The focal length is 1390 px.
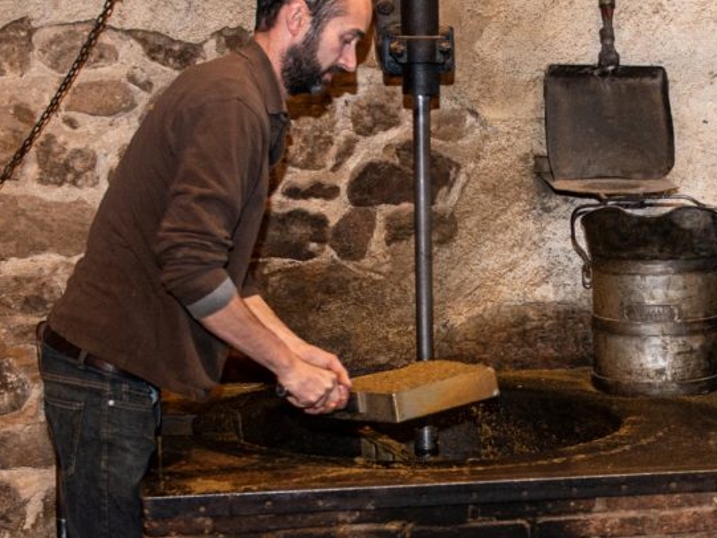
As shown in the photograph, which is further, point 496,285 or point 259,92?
point 496,285

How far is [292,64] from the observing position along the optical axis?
10.6 ft

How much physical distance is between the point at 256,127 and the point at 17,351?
5.31 ft

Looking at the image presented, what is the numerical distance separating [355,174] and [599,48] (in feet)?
2.98

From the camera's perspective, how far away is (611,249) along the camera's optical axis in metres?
4.14

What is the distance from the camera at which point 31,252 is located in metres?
4.28

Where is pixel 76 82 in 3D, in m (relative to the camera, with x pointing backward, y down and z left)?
(-4.26, -0.56, 0.85)

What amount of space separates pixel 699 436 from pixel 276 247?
1508 mm

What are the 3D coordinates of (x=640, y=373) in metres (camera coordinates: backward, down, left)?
(-4.11, 0.31, -0.84)

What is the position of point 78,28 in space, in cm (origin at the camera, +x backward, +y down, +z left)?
(-424, -72, 83)

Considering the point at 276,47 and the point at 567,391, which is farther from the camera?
the point at 567,391

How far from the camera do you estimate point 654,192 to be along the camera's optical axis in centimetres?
430

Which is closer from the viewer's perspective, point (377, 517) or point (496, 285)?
point (377, 517)

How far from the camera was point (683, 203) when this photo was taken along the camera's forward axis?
4522mm

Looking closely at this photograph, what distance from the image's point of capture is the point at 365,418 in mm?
3460

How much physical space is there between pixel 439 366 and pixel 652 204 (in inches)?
40.8

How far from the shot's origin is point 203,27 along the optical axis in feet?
14.1

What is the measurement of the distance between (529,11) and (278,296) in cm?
123

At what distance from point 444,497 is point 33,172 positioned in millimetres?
1770

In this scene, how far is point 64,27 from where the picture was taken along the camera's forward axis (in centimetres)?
424

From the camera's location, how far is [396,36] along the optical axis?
13.5 ft
